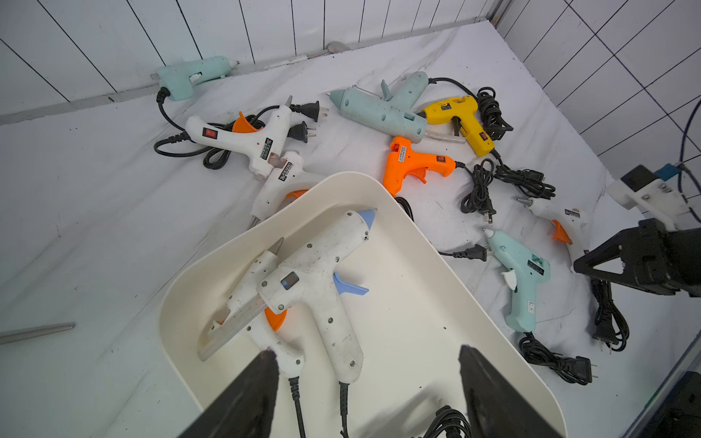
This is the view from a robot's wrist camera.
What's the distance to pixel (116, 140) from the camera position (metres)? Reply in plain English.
Roughly 0.327 meters.
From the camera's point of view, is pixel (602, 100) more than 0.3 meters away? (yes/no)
yes
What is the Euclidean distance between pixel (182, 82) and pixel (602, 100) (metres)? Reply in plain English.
I'd say 0.748 meters.
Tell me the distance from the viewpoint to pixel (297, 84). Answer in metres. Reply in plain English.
Maybe 0.414 meters.
